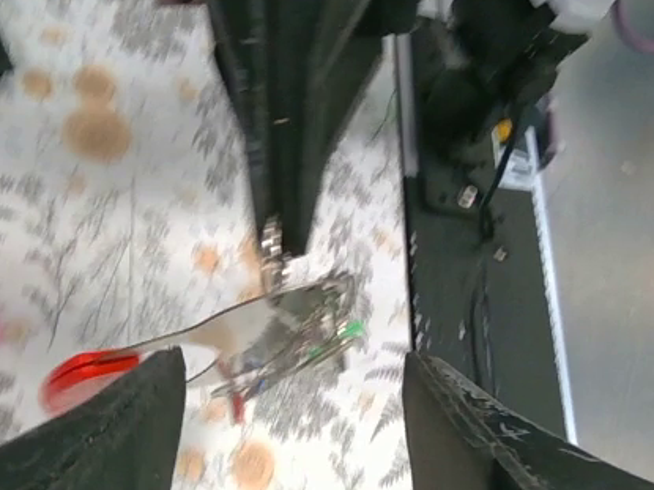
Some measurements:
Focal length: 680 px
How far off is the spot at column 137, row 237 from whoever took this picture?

458 mm

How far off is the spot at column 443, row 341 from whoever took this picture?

503 mm

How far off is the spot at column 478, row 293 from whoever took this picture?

530 mm

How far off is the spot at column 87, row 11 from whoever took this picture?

518 mm

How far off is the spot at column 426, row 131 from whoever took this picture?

572 mm

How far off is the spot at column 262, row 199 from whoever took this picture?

154 mm

